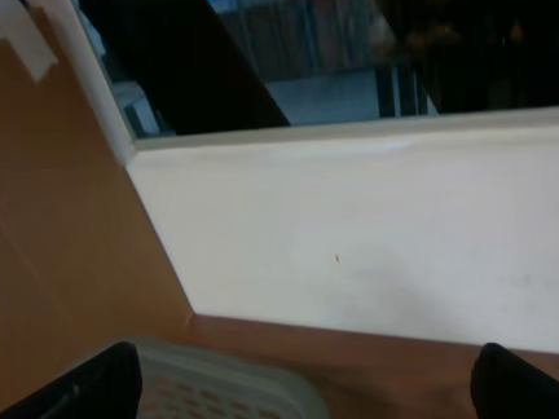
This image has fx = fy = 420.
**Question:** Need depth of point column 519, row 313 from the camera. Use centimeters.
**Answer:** Approximately 61.0 cm

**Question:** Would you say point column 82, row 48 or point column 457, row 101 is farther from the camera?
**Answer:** Point column 82, row 48

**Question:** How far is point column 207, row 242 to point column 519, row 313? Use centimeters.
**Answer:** Approximately 52.7 cm

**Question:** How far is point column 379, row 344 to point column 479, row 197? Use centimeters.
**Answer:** Approximately 32.4 cm

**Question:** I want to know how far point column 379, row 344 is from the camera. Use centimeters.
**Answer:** Approximately 72.1 cm

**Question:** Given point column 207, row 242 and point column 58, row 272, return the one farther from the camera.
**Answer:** Point column 207, row 242

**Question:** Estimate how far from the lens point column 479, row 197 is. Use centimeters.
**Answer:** Approximately 53.7 cm

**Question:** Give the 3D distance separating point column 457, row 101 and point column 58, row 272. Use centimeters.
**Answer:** Approximately 60.3 cm

